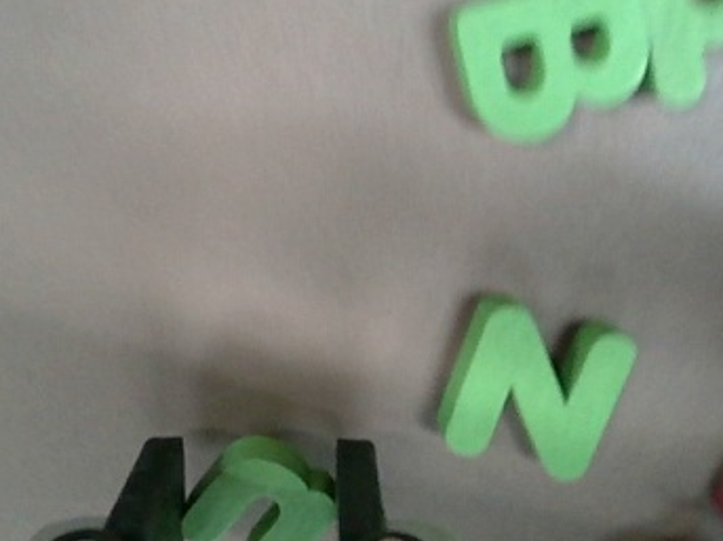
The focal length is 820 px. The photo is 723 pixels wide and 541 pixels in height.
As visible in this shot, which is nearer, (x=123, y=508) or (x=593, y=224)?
(x=123, y=508)

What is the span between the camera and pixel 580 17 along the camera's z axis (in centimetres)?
13.6

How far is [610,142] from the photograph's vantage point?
0.497 feet

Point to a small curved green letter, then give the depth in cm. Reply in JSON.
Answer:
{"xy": [285, 535], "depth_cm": 15.9}

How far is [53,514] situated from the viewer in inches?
6.73

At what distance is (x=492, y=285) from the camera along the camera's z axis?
0.524 feet

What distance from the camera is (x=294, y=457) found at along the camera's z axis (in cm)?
15.7

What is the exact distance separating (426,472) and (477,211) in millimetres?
56

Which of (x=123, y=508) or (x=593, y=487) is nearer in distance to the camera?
(x=123, y=508)

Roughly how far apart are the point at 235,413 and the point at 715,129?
106 millimetres

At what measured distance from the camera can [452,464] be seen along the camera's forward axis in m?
0.172

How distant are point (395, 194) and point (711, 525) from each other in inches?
3.89

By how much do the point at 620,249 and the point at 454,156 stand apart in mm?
37

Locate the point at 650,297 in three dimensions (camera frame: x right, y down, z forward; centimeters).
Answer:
(5.6, 0.5, 16.2)

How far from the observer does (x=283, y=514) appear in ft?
0.515

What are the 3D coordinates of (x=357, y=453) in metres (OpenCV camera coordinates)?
(-0.001, 0.034, 0.157)

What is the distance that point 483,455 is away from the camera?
17.2 centimetres

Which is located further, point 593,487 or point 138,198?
point 593,487
